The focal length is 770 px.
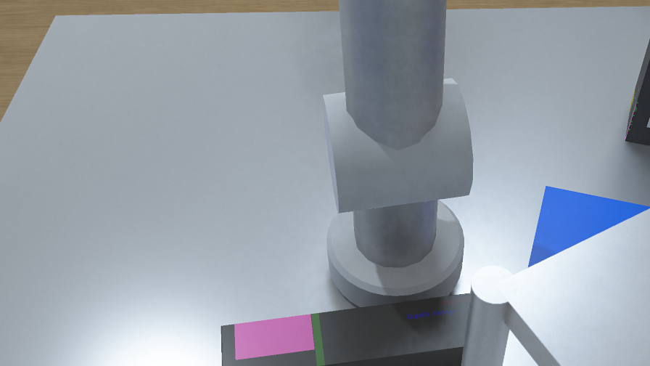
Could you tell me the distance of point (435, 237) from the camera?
1.982ft

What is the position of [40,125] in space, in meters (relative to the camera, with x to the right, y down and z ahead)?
(-0.288, -0.058, 0.779)

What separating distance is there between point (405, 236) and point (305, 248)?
0.389 feet

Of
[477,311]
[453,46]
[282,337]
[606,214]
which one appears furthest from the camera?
[453,46]

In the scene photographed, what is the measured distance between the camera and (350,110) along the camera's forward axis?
1.625ft

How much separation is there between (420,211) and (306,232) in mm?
145

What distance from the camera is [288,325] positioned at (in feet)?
1.828

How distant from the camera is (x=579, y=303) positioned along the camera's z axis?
336 mm

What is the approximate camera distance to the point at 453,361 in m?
0.548

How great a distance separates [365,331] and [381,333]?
0.012 meters

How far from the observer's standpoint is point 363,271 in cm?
58.6

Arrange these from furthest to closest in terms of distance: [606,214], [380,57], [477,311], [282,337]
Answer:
1. [606,214]
2. [282,337]
3. [380,57]
4. [477,311]

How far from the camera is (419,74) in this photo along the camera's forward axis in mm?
456

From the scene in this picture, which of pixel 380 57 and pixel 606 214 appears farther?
pixel 606 214

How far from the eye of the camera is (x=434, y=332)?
1.787 ft

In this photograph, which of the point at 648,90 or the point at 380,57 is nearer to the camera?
the point at 380,57

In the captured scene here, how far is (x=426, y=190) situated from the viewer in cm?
51.1

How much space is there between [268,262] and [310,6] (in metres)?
1.855

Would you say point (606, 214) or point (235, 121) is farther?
point (235, 121)

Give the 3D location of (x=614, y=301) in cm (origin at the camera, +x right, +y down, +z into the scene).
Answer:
(12.6, 5.1, 33.6)

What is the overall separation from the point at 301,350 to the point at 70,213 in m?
0.278

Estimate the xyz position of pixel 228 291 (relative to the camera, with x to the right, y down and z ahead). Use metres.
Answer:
(-0.078, 0.088, 0.626)

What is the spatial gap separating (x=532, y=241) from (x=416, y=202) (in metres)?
0.152
